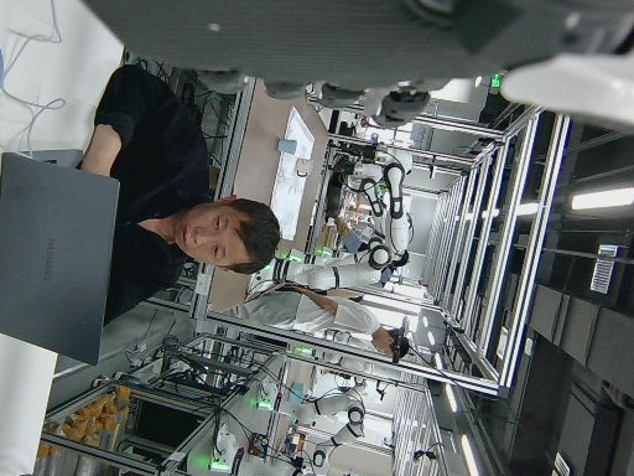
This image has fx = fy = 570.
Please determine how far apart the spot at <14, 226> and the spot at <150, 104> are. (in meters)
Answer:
0.384
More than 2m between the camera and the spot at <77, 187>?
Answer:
No.
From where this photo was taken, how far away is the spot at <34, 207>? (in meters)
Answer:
0.892
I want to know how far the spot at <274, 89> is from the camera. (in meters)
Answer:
0.146
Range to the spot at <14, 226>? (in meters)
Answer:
0.902
